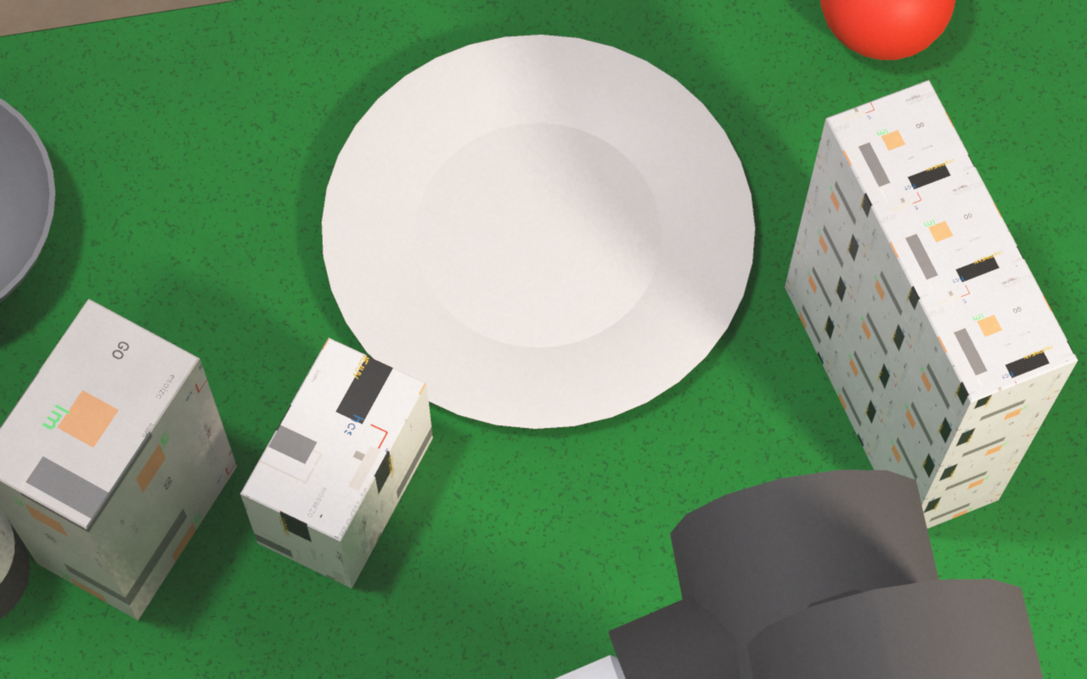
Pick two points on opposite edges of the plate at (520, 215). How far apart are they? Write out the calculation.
Real span ≈ 23.3 cm
Edges: (374, 103), (704, 357)
Span in pixels = √((704 - 374)² + (357 - 103)²) = 416 px
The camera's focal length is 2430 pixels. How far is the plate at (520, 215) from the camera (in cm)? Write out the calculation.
Depth = focal length × real span / span in pixels = 2430 × 23.3 / 416 = 136.1 cm
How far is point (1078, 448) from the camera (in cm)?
128.4
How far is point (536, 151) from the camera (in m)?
1.344
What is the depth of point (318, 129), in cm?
135.3
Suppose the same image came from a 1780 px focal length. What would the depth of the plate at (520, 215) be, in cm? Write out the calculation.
Depth = focal length × real span / span in pixels = 1780 × 23.3 / 416 = 99.7 cm
